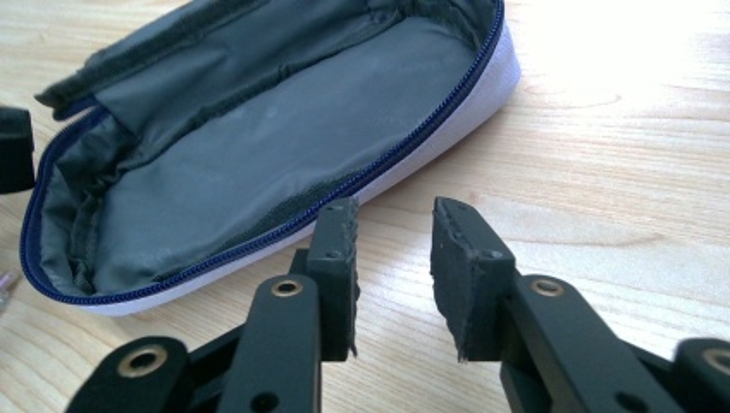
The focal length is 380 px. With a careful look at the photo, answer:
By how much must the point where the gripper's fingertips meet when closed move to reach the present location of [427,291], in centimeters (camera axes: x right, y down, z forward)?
(1.6, 2.6, 3.1)

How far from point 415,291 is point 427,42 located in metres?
0.132

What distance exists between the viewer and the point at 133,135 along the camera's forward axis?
218 mm

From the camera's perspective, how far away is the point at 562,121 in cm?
16.2

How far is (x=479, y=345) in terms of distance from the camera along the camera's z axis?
0.078 m

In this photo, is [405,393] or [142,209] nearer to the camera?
[405,393]

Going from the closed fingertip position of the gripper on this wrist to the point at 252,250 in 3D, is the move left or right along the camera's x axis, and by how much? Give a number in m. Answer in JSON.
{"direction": "left", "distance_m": 0.052}

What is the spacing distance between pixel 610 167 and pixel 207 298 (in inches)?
7.00

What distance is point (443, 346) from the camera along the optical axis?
0.439 feet

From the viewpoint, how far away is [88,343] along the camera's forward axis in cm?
17.1

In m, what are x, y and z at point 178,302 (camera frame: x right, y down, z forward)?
(-0.085, 0.044, 0.170)

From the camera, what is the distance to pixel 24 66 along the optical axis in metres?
0.305

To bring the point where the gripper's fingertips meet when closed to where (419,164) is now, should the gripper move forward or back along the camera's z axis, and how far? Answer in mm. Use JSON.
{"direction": "forward", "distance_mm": 43}

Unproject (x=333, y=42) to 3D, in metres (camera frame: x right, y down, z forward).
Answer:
(-0.018, -0.095, 0.217)

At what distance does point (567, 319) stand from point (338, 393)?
3.86 inches

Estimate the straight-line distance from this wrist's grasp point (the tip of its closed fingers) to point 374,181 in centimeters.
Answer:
3.3

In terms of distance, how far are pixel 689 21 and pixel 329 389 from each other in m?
0.221

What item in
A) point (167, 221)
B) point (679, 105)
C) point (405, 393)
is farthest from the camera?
point (167, 221)

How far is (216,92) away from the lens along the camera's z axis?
21.8 centimetres

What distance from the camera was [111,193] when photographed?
8.25 inches

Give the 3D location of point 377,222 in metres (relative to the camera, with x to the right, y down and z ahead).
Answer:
(0.006, 0.007, 0.162)

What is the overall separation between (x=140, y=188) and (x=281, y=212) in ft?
0.306

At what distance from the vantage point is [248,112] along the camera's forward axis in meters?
0.212

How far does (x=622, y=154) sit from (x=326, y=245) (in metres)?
0.135

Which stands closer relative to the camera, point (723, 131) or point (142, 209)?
point (723, 131)

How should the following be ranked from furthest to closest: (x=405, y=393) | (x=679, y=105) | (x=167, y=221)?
(x=167, y=221)
(x=679, y=105)
(x=405, y=393)

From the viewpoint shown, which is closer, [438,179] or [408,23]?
[438,179]
